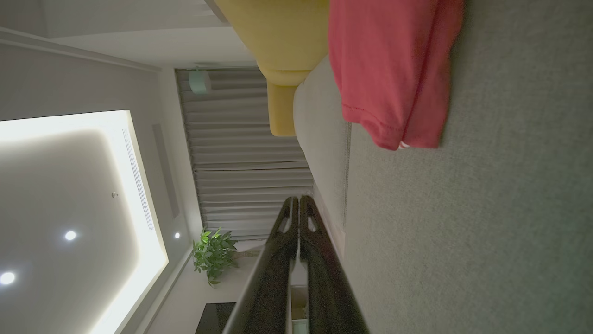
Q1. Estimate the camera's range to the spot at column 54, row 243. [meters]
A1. 1.857 meters.

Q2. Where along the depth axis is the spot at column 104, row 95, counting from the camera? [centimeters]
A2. 226.6 centimeters.

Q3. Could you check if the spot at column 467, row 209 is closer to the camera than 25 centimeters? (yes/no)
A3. Yes.

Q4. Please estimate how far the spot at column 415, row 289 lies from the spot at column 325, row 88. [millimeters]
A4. 621 millimeters.

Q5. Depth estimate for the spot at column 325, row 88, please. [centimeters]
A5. 68.6 centimeters.

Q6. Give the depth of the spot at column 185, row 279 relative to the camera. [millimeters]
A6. 3259 millimeters.

